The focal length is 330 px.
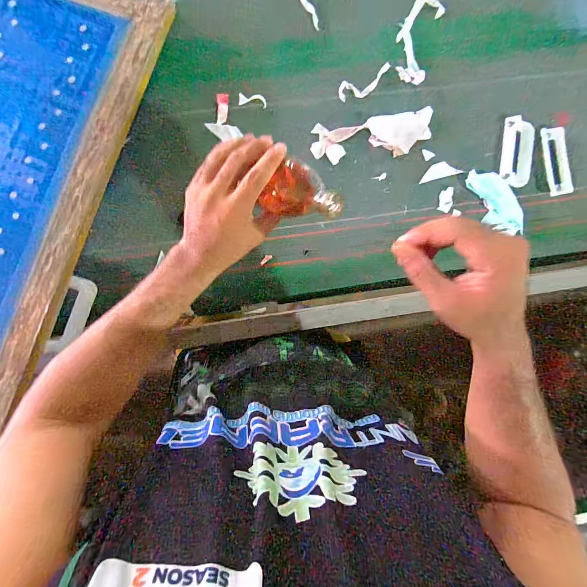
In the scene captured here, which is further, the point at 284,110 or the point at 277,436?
the point at 284,110

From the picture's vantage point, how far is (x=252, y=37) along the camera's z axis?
0.562 m

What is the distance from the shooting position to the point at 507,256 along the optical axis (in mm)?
255

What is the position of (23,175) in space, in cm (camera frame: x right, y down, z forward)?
(-40.0, -17.5, 49.2)

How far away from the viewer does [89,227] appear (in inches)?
20.16

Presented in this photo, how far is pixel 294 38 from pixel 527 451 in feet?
2.232

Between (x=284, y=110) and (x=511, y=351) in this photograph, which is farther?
(x=284, y=110)

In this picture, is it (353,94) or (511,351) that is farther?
(353,94)

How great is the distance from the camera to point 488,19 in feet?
2.002

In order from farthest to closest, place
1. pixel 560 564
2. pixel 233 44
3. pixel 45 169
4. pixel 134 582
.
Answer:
1. pixel 233 44
2. pixel 45 169
3. pixel 560 564
4. pixel 134 582

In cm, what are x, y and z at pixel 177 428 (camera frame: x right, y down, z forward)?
(-11.8, 13.7, 33.7)

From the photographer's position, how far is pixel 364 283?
580 mm

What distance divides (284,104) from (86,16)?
1.068 feet

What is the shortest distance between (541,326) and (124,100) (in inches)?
45.32

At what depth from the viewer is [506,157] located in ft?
1.950

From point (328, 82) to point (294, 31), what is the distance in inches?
3.97

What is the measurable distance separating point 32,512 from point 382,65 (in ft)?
2.445

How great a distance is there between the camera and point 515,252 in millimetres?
258

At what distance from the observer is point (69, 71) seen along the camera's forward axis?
50.3 cm

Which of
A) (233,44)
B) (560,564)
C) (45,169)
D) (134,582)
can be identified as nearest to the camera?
(134,582)

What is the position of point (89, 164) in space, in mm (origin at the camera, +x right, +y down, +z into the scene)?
(-303, -191, 493)

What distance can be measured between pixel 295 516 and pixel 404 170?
559 mm

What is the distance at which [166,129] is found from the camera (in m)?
0.542
